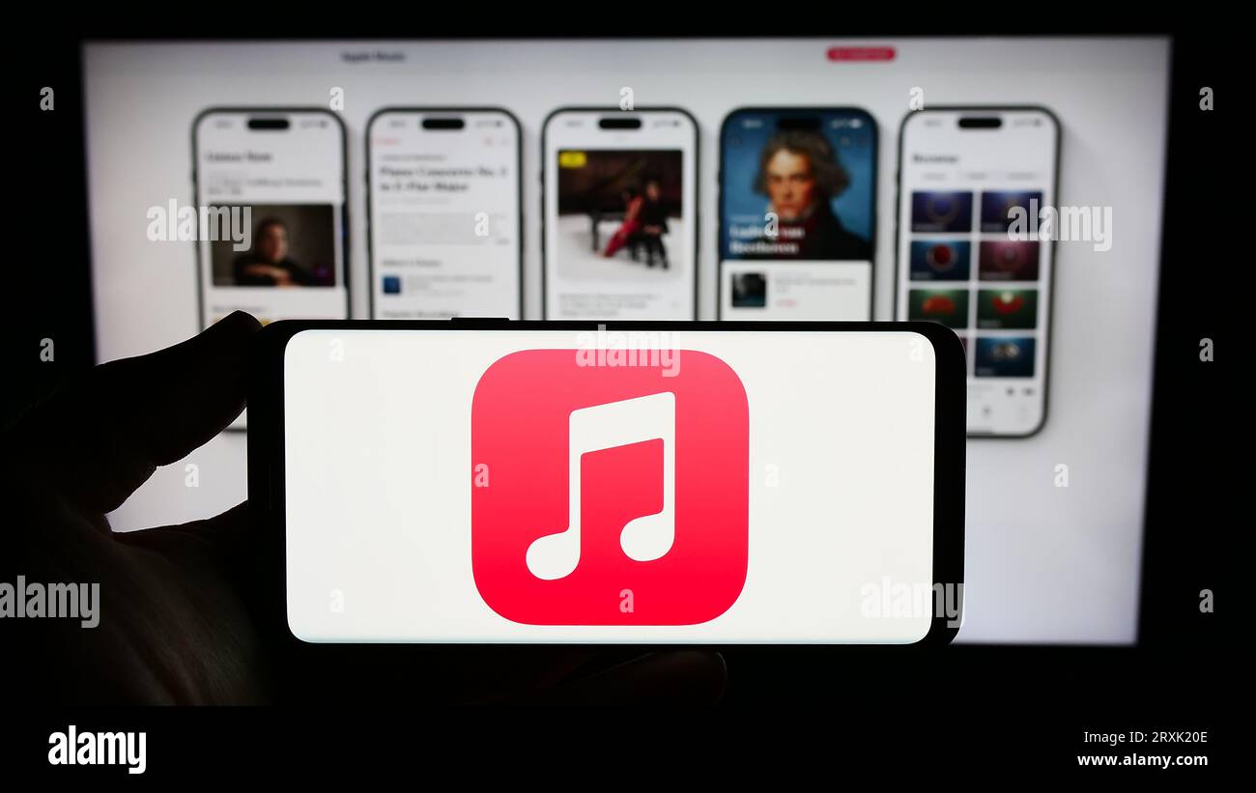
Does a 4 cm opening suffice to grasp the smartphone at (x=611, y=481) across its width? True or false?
false
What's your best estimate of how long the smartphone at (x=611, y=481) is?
approx. 15.7 cm
